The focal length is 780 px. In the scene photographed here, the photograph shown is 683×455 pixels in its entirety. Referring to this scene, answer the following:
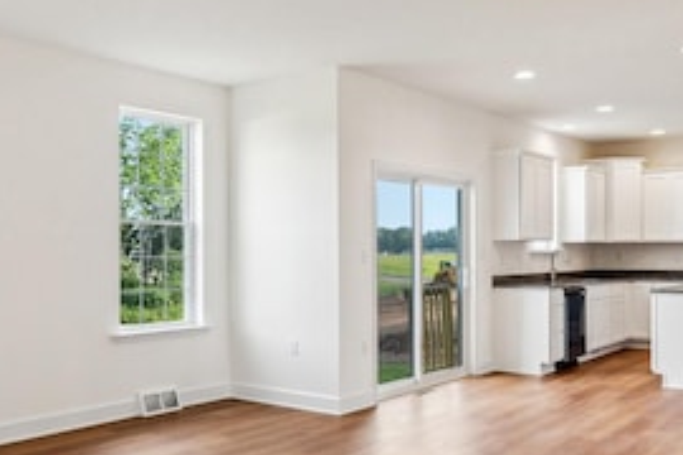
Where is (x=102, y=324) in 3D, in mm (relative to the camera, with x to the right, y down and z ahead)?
(-1784, 724, 5668)

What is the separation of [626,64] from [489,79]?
1.08 metres

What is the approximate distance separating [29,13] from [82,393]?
2.65 m

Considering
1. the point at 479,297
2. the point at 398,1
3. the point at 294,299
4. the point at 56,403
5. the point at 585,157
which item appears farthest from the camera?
the point at 585,157

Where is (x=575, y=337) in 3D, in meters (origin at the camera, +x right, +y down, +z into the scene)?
(2.53, 1.20, 8.59)

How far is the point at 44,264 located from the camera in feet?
17.4

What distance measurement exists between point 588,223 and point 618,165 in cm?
89

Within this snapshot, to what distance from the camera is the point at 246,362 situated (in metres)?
6.58

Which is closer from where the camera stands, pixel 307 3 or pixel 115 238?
pixel 307 3

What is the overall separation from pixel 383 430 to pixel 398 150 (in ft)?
8.25

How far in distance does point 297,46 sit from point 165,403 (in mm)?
2913

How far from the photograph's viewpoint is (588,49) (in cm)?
570

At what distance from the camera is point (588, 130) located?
31.4ft

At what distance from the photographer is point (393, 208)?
6856 millimetres

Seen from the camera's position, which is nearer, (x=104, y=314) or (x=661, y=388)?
(x=104, y=314)

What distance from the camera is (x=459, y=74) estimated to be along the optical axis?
6.48 meters

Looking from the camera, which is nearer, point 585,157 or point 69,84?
point 69,84

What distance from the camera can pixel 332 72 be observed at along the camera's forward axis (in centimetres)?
608

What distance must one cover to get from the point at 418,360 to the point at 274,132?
2465mm

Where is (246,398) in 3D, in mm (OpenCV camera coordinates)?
(-820, 1457, 6567)

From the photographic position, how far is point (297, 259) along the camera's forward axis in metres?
6.28

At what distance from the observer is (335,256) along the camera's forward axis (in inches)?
239

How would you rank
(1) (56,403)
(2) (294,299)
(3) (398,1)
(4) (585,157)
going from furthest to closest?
(4) (585,157)
(2) (294,299)
(1) (56,403)
(3) (398,1)
